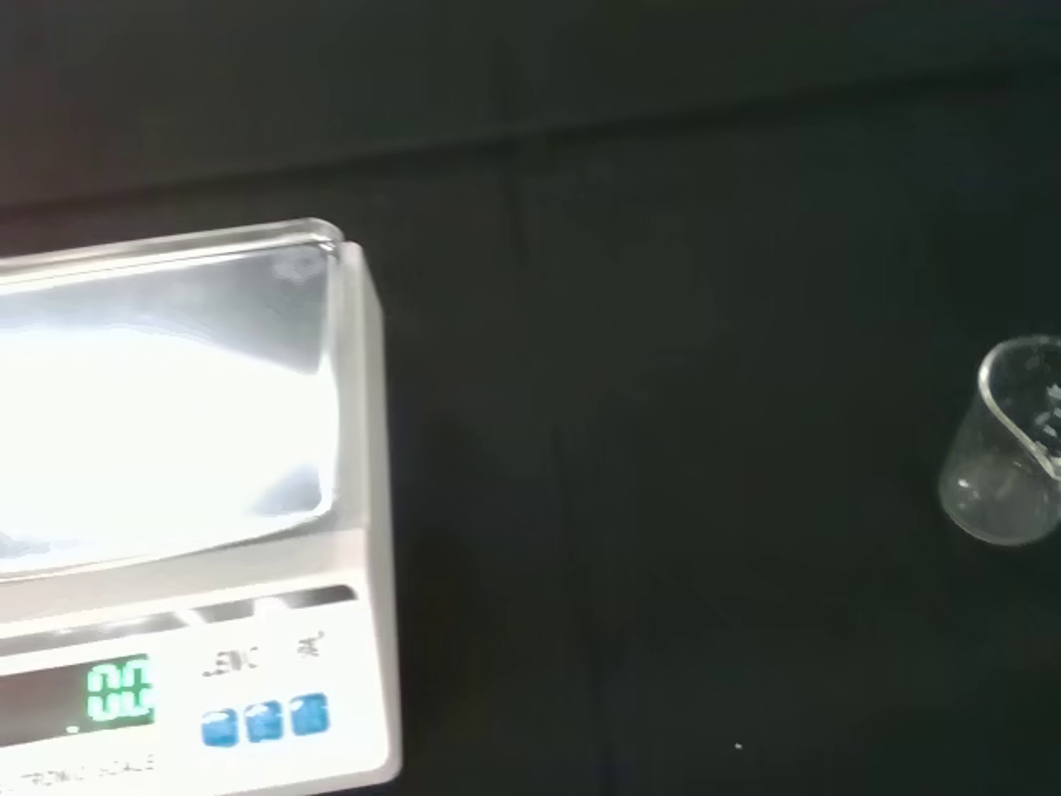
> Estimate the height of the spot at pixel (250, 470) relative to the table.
6.4 centimetres
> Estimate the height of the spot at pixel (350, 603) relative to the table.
4.6 centimetres
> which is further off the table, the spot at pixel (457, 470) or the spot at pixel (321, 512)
the spot at pixel (321, 512)
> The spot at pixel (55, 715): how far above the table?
3.3 centimetres
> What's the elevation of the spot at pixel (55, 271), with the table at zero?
6.9 centimetres
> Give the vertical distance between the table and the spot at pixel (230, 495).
6.3 centimetres
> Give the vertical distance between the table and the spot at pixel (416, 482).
0.0 centimetres
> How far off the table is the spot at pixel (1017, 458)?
6.2 centimetres
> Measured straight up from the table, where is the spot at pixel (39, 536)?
6.1 centimetres
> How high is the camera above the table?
38.4 centimetres
